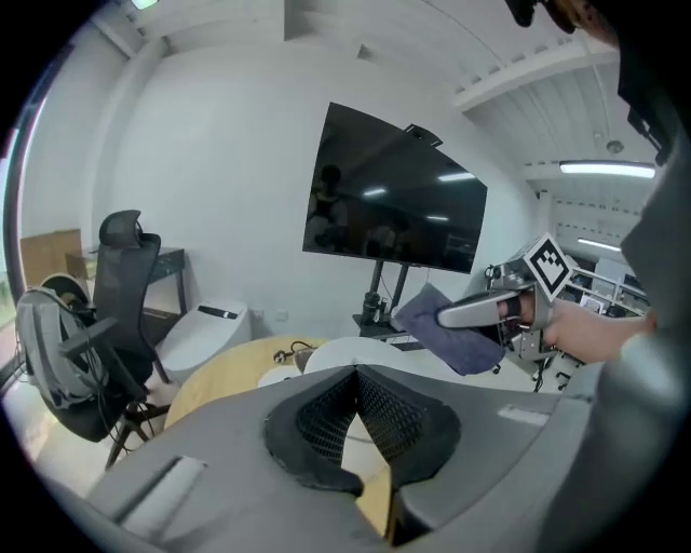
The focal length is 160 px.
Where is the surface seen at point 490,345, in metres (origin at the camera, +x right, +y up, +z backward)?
(0.167, -0.078, -0.148)

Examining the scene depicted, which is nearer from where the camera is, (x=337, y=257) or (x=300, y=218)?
(x=300, y=218)

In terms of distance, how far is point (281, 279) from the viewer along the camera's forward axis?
109.5 cm

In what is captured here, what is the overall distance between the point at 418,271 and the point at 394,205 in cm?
80.7

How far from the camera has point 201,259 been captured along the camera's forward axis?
0.899 m

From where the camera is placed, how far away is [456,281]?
1.545 metres

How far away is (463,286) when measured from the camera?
5.261 feet

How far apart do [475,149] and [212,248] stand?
8.273 feet

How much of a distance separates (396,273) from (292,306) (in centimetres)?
86.2

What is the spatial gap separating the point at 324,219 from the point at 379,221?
0.259m

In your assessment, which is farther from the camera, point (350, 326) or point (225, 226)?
point (350, 326)

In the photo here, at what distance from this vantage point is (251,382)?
0.311 m

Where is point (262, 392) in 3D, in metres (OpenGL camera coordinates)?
(-0.041, -0.055, -0.064)

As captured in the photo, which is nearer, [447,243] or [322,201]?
[322,201]

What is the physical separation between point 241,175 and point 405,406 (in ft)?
4.197

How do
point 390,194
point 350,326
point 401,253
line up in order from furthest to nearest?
point 350,326 > point 401,253 > point 390,194

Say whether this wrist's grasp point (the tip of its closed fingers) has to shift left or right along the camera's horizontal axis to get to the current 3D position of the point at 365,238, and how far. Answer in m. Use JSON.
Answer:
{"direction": "right", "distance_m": 0.070}

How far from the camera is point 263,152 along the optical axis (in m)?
0.829

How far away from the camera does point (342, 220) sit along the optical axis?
26.82 inches

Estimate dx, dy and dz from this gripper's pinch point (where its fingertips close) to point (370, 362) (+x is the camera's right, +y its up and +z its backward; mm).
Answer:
(16, -36, -51)

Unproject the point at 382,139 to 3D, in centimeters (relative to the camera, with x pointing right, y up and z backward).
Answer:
(15.9, 64.9, -61.7)

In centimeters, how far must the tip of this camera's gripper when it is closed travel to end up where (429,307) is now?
11.9

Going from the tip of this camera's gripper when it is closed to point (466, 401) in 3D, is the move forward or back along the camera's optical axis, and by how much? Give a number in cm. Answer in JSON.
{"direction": "back", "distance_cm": 6.3}

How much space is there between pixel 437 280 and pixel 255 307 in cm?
160.6

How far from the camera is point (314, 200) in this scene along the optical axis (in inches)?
24.42

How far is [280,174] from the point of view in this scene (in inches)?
35.45

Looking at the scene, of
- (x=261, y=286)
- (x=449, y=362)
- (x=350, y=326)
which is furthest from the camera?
(x=350, y=326)
